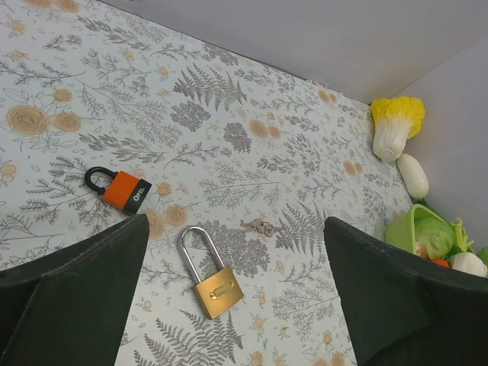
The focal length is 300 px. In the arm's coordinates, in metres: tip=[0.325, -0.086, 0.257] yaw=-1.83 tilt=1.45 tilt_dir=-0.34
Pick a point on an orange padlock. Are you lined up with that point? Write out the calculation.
Orange padlock: pixel (120, 189)
Spot straight below the gripper: (112, 296)
Offset right in the image: about -0.021 m, ignoring height (the point only appears right of the landing spot because of the viewpoint)
Offset up in the image: about 0.112 m
Image right, in the arm's axes = (cos(yaw), sin(yaw)) = (cos(-1.83), sin(-1.83)) = (-0.256, -0.967)
Image up, in the arm's axes = (-sin(yaw), cos(yaw)) = (0.967, -0.256)
Move = offset right * image right + offset up * image up = -0.021 * (-0.256, -0.967) + 0.112 * (0.967, -0.256) = (0.114, -0.008) m
New position = tip + move = (0.325, -0.086) + (0.114, -0.008) = (0.439, -0.094) m
Distance to move = sqrt(0.114^2 + (-0.008)^2) = 0.114 m
Lined up (within 0.02 m)? 0.114 >= 0.02, so no
